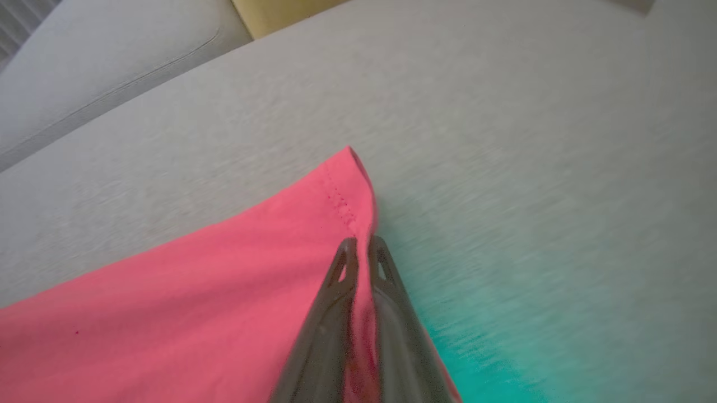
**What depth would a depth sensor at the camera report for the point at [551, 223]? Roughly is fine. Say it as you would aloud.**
one hundred twelve millimetres

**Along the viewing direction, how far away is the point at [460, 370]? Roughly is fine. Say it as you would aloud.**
ninety-two millimetres

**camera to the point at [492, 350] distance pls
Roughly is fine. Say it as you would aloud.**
ninety-four millimetres

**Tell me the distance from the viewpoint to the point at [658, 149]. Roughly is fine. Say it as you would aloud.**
one hundred eighteen millimetres

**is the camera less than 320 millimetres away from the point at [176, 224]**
yes

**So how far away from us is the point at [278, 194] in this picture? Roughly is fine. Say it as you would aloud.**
one hundred thirty-two millimetres

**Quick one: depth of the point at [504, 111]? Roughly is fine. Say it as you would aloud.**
one hundred forty-five millimetres

